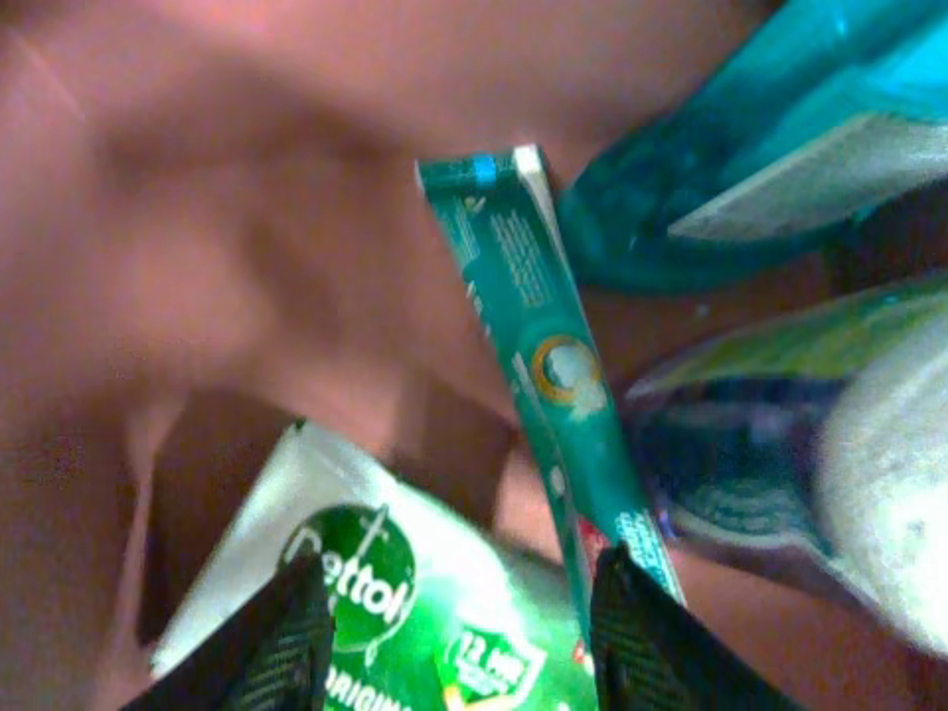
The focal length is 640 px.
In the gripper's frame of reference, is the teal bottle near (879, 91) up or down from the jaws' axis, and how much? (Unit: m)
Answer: up by 0.067 m
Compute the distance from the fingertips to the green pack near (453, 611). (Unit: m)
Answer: 0.038 m
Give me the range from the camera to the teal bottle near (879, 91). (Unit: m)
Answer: 0.077 m
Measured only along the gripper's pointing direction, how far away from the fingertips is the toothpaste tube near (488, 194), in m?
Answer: 0.095 m
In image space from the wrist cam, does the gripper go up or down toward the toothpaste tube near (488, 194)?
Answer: up
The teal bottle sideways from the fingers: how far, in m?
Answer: right by 0.051 m
